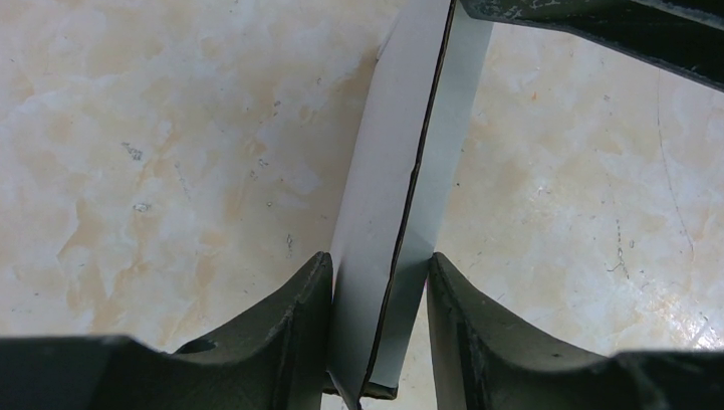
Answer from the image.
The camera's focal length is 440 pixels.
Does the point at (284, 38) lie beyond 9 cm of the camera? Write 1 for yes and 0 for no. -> 1
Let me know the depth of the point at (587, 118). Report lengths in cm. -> 21.7 cm
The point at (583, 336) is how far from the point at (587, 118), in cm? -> 11.4 cm
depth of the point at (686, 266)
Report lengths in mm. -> 226 mm
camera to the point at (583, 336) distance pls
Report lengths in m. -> 0.222 m
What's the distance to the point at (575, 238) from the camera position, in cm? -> 21.9 cm
